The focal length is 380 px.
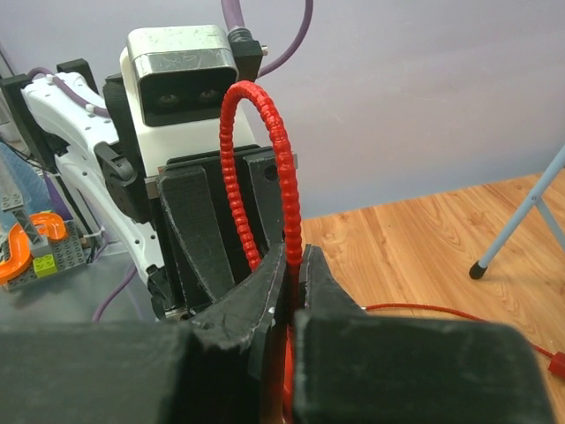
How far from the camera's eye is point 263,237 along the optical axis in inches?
7.49

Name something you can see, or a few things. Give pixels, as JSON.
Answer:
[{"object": "cable", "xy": [283, 161]}]

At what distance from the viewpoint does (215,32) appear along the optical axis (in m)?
0.16

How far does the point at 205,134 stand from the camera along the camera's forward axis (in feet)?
0.63

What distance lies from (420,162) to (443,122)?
8.9 cm

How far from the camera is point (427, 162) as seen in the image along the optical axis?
760 mm

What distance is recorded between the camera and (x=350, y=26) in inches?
24.44

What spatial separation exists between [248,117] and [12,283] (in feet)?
1.74

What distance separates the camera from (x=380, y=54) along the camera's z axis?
0.65 m

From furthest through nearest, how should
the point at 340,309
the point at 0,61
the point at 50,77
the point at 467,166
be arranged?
the point at 467,166, the point at 0,61, the point at 50,77, the point at 340,309

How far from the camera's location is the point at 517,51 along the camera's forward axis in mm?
654

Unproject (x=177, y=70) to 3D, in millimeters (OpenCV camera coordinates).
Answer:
(-42, -56, 152)

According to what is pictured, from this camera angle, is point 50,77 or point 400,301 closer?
point 50,77

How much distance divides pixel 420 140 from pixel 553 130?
0.29 metres

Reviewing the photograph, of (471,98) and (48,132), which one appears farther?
(471,98)

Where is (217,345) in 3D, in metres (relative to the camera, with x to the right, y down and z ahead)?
(-0.007, 0.015, 0.043)

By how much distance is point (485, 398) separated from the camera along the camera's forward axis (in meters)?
0.03

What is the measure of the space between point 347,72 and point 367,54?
46mm
